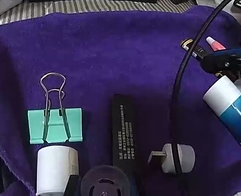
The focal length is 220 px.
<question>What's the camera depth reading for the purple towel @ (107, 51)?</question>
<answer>9.2 inches</answer>
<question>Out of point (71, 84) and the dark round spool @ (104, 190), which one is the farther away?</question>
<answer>point (71, 84)</answer>
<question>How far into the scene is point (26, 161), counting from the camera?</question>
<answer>5.3 inches</answer>
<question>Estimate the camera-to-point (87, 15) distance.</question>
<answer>8.6 inches</answer>
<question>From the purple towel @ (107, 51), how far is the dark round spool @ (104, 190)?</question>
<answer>6.3 inches</answer>
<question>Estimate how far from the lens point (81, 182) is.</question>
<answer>4.5 inches</answer>
